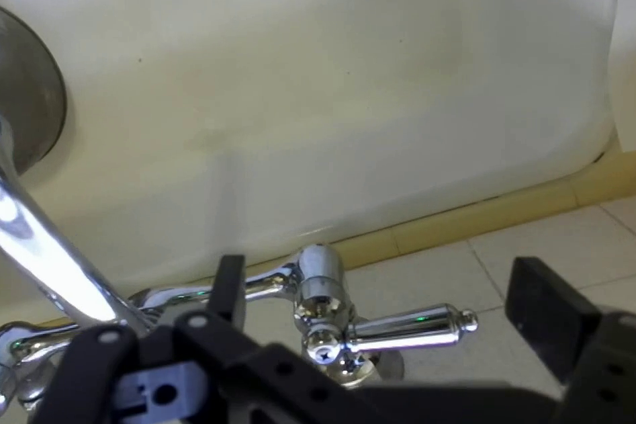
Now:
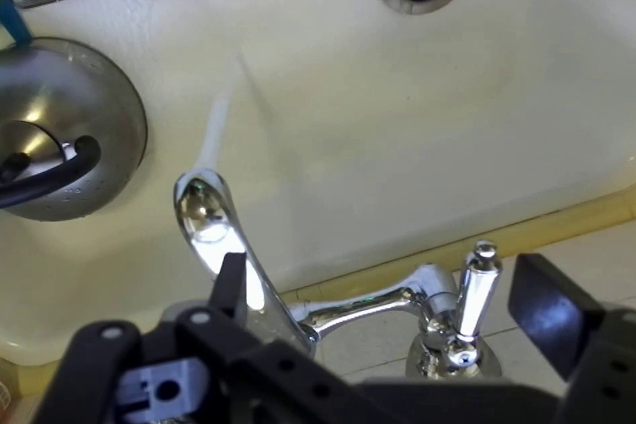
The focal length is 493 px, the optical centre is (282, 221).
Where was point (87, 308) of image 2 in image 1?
out of view
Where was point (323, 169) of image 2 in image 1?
[258, 150]
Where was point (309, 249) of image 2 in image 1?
[228, 234]
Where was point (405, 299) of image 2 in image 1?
[278, 284]
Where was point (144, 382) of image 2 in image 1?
on the gripper
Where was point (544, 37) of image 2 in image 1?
[494, 7]
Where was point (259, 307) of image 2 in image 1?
[62, 281]
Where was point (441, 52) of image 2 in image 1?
[384, 23]
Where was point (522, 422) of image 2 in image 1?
on the gripper
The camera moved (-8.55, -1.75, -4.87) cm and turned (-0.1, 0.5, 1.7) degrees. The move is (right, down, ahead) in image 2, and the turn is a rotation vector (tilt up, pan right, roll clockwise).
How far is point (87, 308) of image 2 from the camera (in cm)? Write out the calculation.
Match in image 1: out of view, so can't triangulate
Estimated depth: about 58.4 cm
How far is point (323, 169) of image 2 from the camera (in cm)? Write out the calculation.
Match in image 1: (258, 150)
Lens distortion: small
Corrected for the turn = (258, 150) rotated by (0.1, -0.5, -1.7) degrees = (252, 150)
Disparity in x = 252 - 323 = -71 px
Pixels from centre = 252 - 282 = -30 px
Depth = (focal length * move right - pixels from centre * move ahead) / disparity = (493 * (-8.55) - (-30) * (-4.87)) / (-71) = (-4215.15 - 146.1) / (-71) = -4361.25 / (-71) = 61.4 cm
